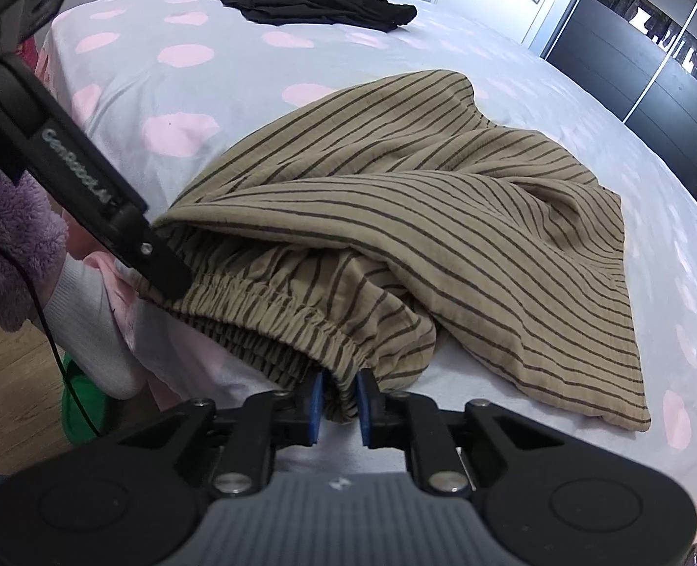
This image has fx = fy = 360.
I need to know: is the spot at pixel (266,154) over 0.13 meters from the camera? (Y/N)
Y

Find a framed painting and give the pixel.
I can't find the framed painting in this picture.

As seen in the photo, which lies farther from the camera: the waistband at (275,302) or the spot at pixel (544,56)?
The spot at pixel (544,56), by depth.

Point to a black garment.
(313,3)

